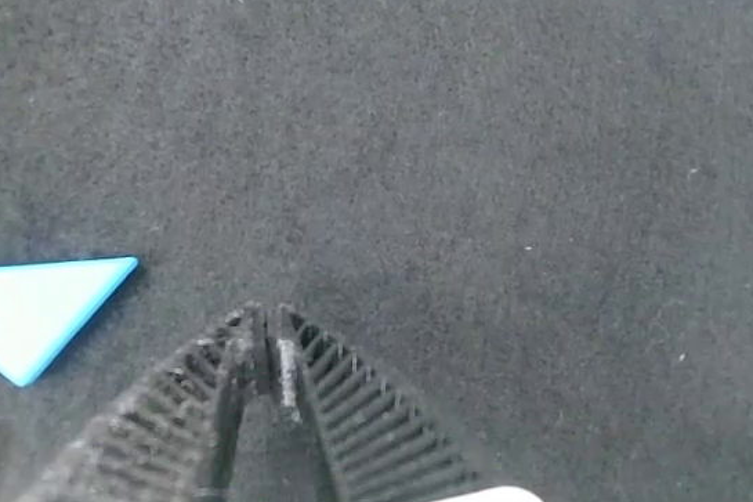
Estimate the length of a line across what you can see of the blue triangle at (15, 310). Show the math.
Real size: about 2.5 cm
Opposite edges: (12, 266), (21, 386)
Size in pixels = sqrt((21 - 12)^2 + (386 - 266)^2) = 120 px
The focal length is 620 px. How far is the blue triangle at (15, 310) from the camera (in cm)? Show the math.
Depth = focal length * real size / size in pixels = 620 * 2.5 / 120 = 12.9 cm
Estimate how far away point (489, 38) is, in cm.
15.9
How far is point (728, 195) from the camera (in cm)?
16.7
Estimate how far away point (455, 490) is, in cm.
8.4
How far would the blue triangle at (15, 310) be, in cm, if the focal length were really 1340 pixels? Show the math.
Depth = focal length * real size / size in pixels = 1340 * 2.5 / 120 = 27.9 cm
